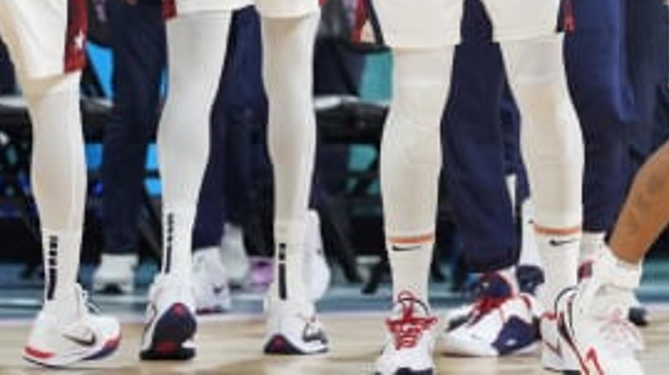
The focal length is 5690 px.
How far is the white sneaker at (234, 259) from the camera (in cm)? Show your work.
Opposite edges: (229, 223), (243, 287)
True size across the line of sight ≈ 27.0 cm
Size in pixels = √((243 − 229)² + (287 − 223)²) = 66 px
Distance from the camera = focal length × true size ÷ size in pixels = 5690 × 27.0 ÷ 66 = 2327.7 cm
